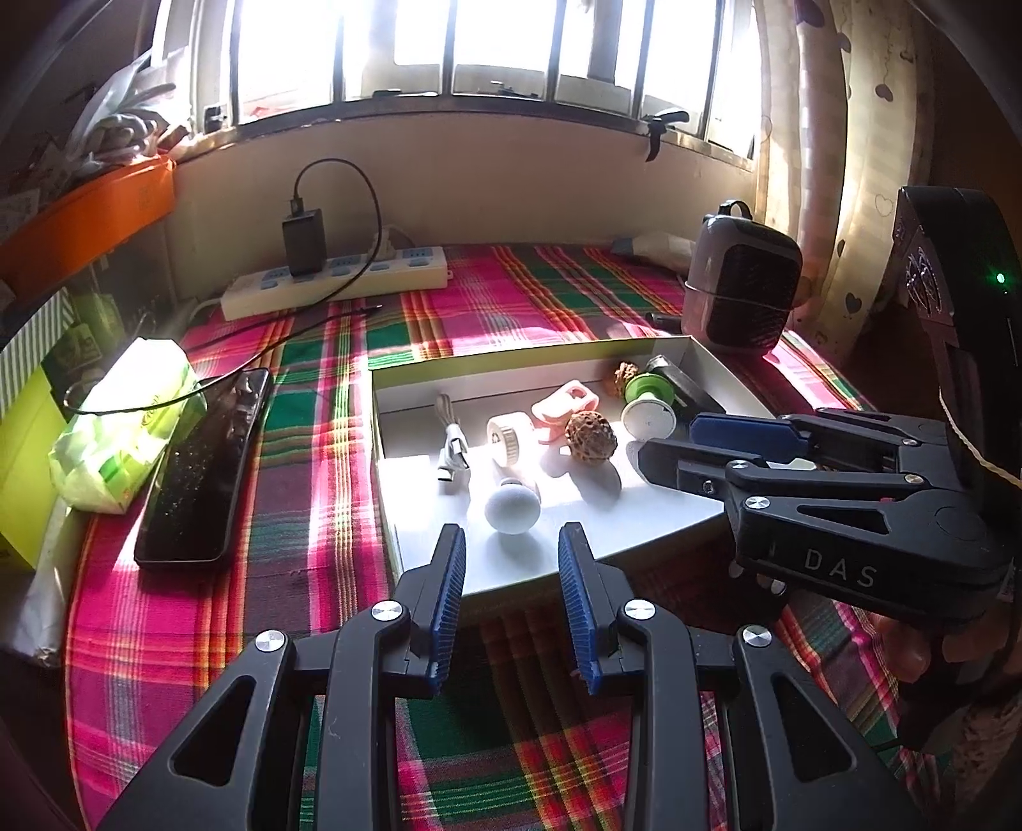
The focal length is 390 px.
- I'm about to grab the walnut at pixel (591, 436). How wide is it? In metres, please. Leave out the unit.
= 0.026
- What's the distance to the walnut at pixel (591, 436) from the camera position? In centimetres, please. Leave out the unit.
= 20.8
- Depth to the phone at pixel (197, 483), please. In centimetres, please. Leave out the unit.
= 17.6
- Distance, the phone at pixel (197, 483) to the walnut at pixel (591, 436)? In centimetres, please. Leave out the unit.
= 23.1
